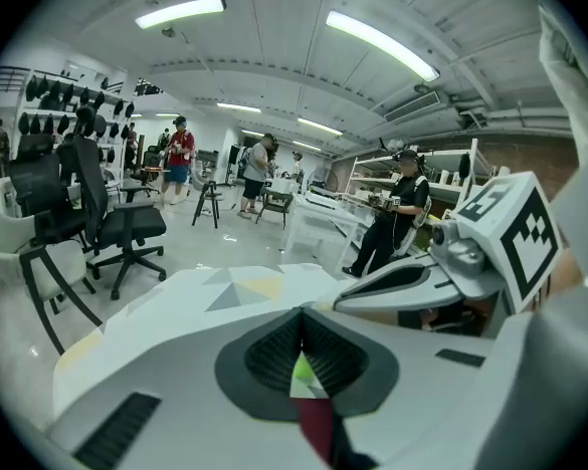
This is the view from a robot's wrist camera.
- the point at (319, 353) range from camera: 0.085 metres.
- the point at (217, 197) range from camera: 2.039 metres.
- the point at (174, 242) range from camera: 1.460 metres.
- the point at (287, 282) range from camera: 0.311 metres.
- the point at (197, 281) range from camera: 0.247 metres.
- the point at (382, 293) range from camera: 0.122 metres.
